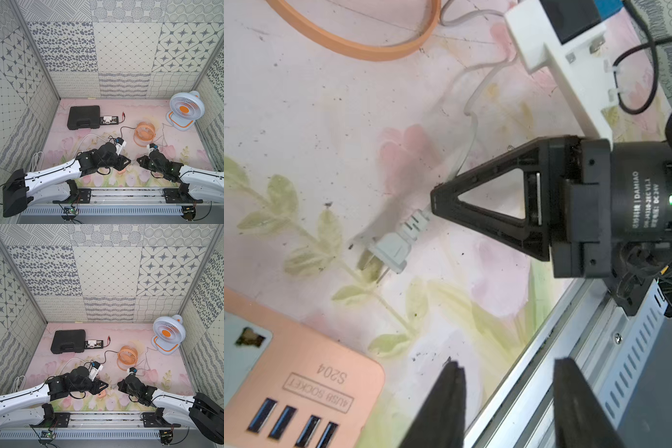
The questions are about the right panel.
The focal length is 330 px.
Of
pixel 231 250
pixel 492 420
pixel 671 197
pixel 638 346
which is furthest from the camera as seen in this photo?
pixel 638 346

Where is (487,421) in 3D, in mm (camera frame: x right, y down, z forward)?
(32, 138, 257)

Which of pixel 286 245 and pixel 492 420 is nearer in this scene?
pixel 286 245

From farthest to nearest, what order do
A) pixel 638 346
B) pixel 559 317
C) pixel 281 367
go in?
pixel 638 346, pixel 559 317, pixel 281 367

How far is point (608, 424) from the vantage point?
69 mm

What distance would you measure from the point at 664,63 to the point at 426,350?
59.7cm

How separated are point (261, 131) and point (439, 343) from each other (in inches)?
6.81

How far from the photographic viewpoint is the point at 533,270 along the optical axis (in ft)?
0.97

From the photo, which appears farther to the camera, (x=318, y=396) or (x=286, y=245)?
(x=286, y=245)

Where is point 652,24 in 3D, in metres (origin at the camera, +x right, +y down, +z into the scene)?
(0.358, -0.329, 0.492)

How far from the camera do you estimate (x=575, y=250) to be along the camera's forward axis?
6.11 inches

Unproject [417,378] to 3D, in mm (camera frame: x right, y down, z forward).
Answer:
(-17, 97, 240)

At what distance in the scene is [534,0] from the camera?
6.28 inches

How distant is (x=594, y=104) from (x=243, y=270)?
212 millimetres

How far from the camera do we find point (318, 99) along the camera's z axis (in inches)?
9.23

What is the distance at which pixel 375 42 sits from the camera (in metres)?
0.26

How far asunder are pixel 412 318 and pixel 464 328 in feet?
0.14

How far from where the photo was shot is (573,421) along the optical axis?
7.2 cm

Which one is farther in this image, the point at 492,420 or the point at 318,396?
the point at 492,420

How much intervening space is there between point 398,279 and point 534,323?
0.422 feet

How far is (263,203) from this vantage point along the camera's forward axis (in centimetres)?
21.5

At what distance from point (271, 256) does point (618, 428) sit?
12.95 inches

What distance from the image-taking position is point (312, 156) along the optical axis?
0.750ft
